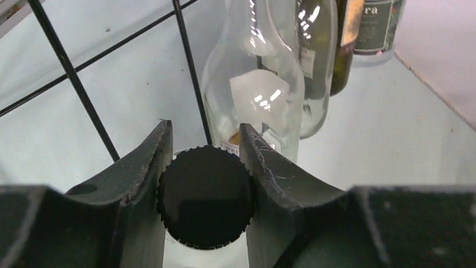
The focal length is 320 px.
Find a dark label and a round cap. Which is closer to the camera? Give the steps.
Dark label: at (381, 10), depth ≈ 38.6 cm
Round cap: at (206, 197), depth ≈ 9.4 cm
Compare the depths: 9.4 < 38.6
Answer: round cap
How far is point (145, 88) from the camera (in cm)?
36.1
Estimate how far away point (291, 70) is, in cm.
26.1
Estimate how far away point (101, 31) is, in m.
0.359
